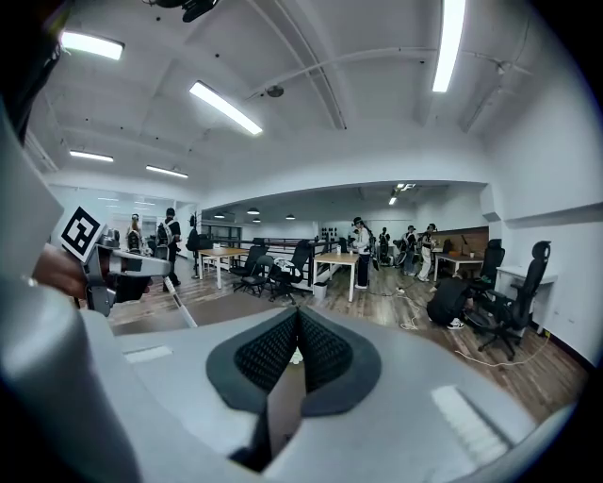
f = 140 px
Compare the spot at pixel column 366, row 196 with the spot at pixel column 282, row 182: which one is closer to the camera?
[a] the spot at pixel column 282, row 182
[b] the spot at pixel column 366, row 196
[a] the spot at pixel column 282, row 182
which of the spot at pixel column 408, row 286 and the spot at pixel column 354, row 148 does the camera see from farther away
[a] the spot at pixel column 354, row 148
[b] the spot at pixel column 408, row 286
[b] the spot at pixel column 408, row 286
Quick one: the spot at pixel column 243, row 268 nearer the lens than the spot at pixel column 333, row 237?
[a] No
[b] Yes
[b] Yes
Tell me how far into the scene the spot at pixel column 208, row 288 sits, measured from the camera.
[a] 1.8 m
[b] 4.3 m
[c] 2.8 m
[c] 2.8 m
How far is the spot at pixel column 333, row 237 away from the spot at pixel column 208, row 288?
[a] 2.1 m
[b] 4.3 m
[b] 4.3 m
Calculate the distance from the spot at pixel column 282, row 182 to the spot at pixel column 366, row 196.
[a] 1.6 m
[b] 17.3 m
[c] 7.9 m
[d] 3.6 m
[d] 3.6 m
